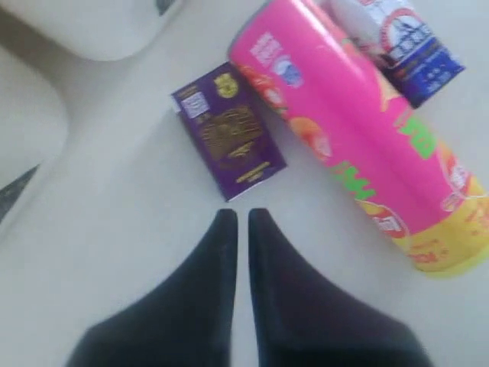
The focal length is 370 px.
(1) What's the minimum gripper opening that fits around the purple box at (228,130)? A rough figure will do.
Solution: It's about 2in across.
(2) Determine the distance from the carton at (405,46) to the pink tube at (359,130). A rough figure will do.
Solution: About 3in apart.
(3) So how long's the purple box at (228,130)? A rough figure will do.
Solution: Around 3in, longest side.
